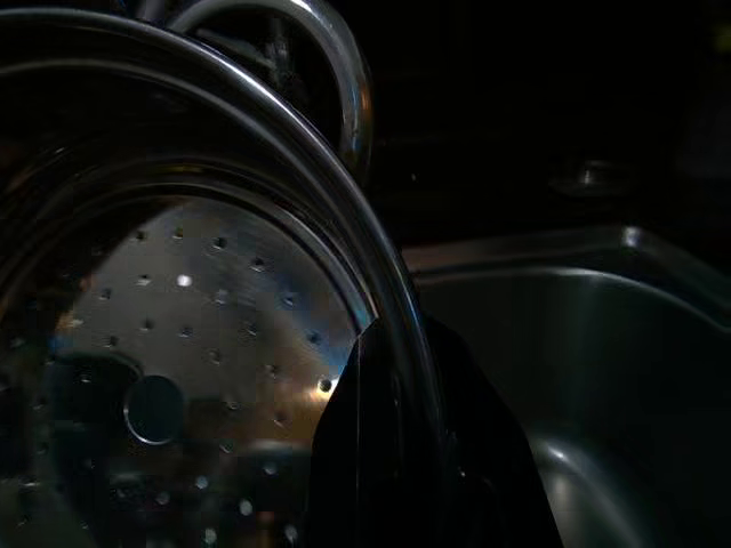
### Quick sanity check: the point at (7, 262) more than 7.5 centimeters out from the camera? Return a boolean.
True

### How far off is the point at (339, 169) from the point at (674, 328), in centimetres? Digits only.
31.5

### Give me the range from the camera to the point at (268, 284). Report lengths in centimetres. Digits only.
13.7

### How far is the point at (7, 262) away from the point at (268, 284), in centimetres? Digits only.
8.1

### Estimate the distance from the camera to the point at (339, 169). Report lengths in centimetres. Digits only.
7.1

